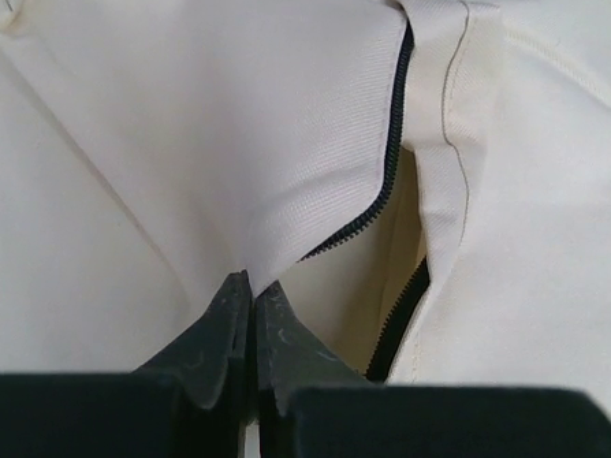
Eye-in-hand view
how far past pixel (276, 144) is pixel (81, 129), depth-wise 5.2 centimeters.
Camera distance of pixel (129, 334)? 21.7 centimeters.
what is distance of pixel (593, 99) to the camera 23.0 centimeters.
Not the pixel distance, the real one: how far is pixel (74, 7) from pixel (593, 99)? 21.3 centimeters.
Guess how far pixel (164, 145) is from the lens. 19.3 centimeters.
